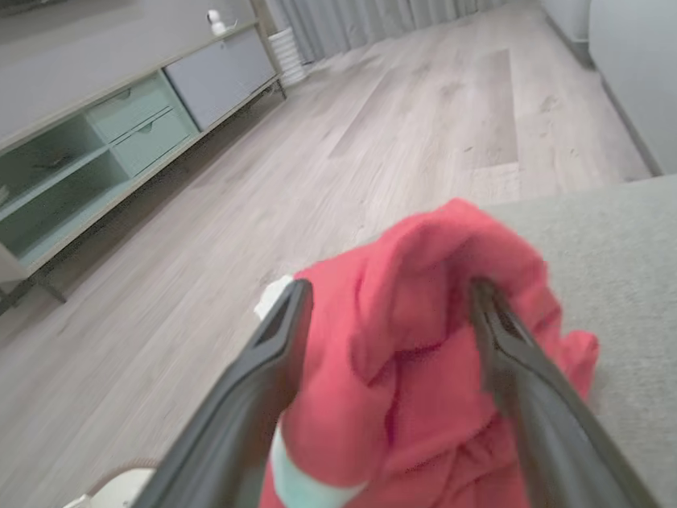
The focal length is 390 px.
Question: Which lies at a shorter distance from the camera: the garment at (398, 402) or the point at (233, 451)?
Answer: The point at (233, 451)

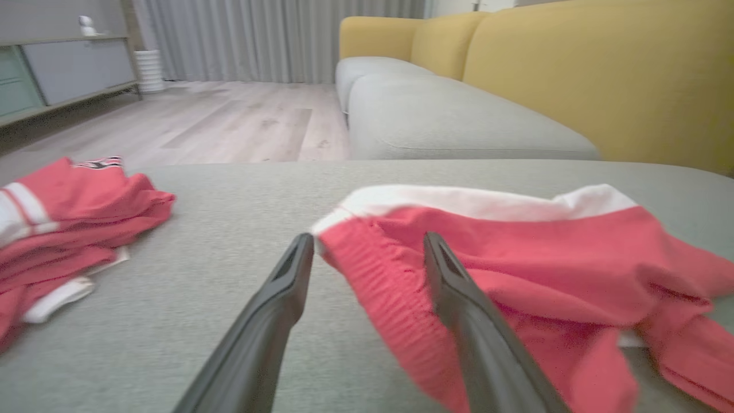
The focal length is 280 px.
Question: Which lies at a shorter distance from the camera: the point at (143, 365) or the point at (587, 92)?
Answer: The point at (143, 365)

